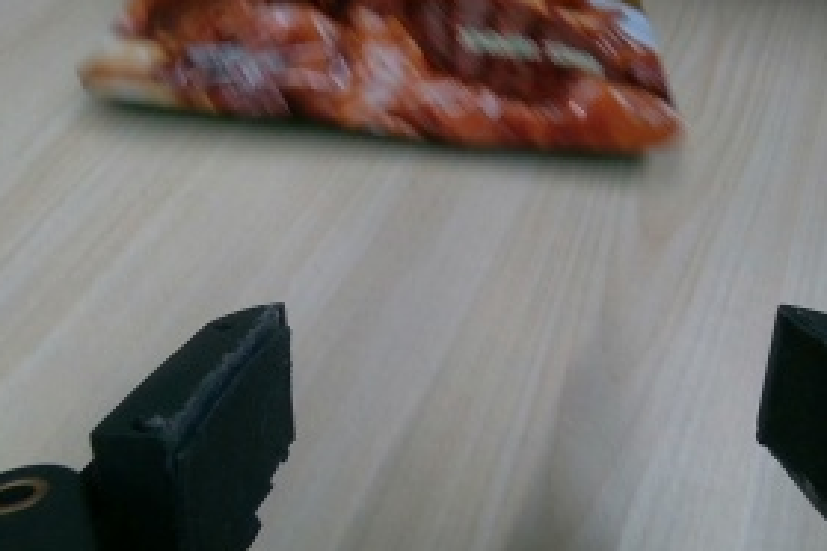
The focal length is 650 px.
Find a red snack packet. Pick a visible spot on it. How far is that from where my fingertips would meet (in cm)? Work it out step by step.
Where the fingertips would meet: at (526, 345), depth ≈ 11.4 cm
Red snack packet: at (392, 42), depth ≈ 18.2 cm
Forward = object depth − fingertip depth = 18.2 − 11.4 = 6.8 cm
Right of the fingertips ≈ -3.2 cm
Down from the fingertips ≈ -8.1 cm
Straight-line distance = √(forward² + right² + down²) = √(6.8² + (-3.2)² + (-8.1)²) = 11.0 cm
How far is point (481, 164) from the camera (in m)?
0.181
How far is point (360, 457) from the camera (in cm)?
13.6
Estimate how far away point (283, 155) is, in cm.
17.4
